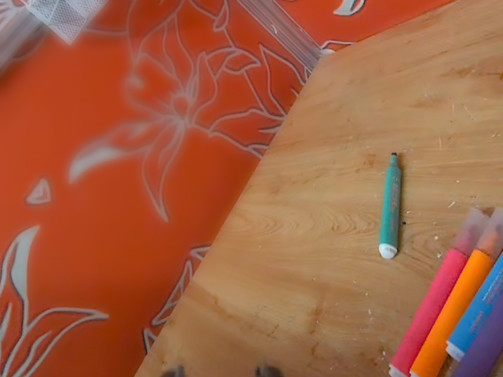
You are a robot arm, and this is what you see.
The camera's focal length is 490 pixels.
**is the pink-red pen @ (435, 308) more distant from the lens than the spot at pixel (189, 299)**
No.

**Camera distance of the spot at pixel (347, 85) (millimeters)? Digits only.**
739

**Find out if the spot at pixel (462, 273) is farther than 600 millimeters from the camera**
No.

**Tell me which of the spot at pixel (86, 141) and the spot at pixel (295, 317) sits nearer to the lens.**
spot at pixel (295, 317)

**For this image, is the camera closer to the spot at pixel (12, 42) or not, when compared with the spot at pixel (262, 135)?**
Yes.

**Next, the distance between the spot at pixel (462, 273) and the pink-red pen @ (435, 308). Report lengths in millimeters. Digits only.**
30

